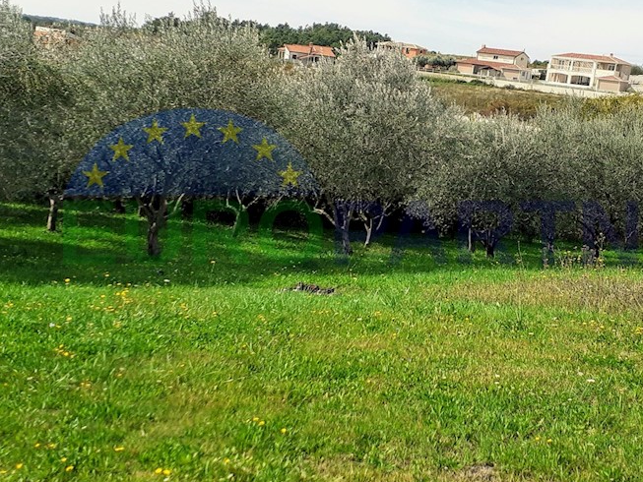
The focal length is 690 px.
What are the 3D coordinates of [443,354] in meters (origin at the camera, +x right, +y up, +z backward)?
(2.06, -1.89, -11.53)

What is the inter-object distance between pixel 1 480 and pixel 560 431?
610 centimetres

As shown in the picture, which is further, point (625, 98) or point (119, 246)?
point (625, 98)

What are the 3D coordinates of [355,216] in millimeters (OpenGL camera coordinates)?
(1671, 1159, -32471)

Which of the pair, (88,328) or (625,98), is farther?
(625,98)

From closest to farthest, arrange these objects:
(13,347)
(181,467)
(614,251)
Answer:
(181,467) → (13,347) → (614,251)

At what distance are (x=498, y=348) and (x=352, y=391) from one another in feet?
11.3

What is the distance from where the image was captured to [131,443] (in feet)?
26.2

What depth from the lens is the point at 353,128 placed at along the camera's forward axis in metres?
25.2

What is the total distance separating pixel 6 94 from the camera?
2082 cm

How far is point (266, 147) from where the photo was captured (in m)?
25.0

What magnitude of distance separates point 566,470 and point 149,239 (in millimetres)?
17967

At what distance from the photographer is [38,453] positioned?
762cm

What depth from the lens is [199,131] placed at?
2229cm

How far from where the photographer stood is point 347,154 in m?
25.1

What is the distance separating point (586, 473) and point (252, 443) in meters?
3.71

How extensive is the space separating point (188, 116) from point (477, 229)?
41.0ft

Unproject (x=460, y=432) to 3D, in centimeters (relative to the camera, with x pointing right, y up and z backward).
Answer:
(172, -234, -852)

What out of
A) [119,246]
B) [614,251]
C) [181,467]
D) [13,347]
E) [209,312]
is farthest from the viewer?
[614,251]

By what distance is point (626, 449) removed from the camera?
7972 mm

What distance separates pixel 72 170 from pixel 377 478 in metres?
18.3

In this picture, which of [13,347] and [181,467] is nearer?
[181,467]

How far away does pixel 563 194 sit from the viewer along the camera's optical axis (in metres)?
27.5
